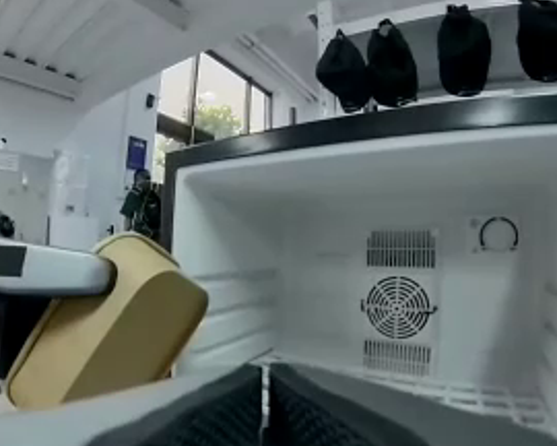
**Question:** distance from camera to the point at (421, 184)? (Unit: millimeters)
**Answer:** 317 mm

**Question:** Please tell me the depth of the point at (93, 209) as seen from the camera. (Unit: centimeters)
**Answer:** 337.4 cm

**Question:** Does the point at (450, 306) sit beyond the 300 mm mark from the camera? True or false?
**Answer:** true

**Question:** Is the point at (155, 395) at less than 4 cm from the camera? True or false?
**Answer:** false

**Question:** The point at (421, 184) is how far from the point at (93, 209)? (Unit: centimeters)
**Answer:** 386.2 cm

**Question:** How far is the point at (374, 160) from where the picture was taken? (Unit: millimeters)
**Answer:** 232 mm

